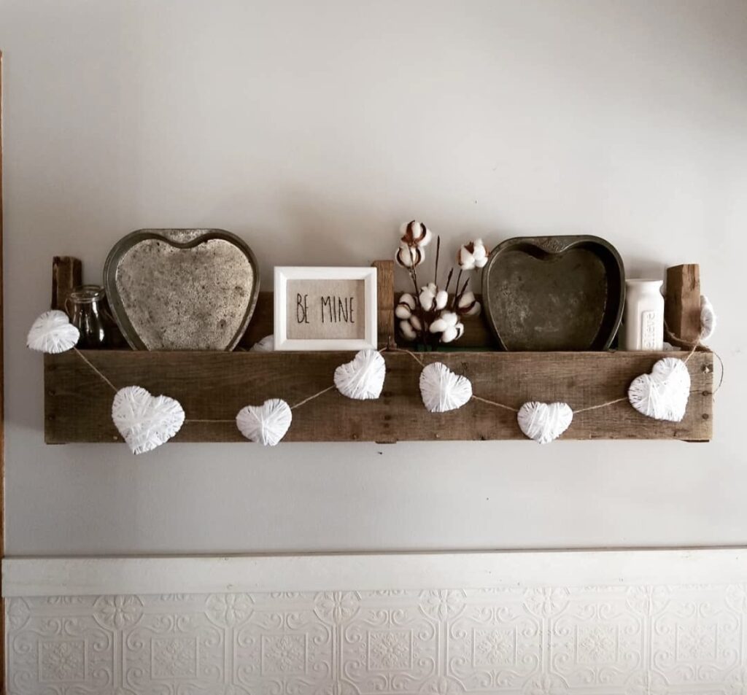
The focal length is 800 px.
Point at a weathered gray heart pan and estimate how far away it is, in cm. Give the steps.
Position in the image: (182, 289)
Opposite edges: (103, 284), (257, 292)
Apparent size = √((257 − 103)² + (292 − 284)²) = 154 px
Physical size ≈ 23.6 cm
Depth = focal length × physical size ÷ apparent size = 800 × 23.6 ÷ 154 = 122.6 cm
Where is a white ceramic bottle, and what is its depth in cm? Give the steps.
Position in the image: (643, 315)
Opposite edges: (643, 349), (644, 280)
Apparent size = √((644 − 643)² + (349 − 280)²) = 69 px
Physical size ≈ 10.7 cm
Depth = focal length × physical size ÷ apparent size = 800 × 10.7 ÷ 69 = 124.1 cm
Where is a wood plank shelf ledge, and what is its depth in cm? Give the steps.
Position in the image: (398, 395)
Opposite edges: (44, 381), (712, 386)
Apparent size = √((712 − 44)² + (386 − 381)²) = 668 px
Physical size ≈ 100.7 cm
Depth = focal length × physical size ÷ apparent size = 800 × 100.7 ÷ 668 = 120.6 cm
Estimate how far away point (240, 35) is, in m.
1.283
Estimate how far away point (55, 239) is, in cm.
128.3
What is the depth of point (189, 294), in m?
1.224
